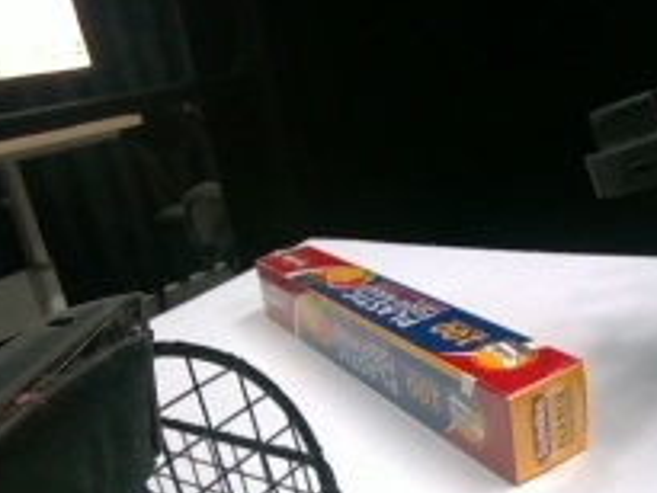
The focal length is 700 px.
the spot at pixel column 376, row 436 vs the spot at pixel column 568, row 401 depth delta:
2.6 inches
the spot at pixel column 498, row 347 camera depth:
14.8 inches
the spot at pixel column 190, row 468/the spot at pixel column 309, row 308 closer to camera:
the spot at pixel column 190, row 468
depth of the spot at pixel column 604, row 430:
14.6 inches
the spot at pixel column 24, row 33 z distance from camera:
75.0 inches
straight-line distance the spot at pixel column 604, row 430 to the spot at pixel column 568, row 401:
1.8 inches
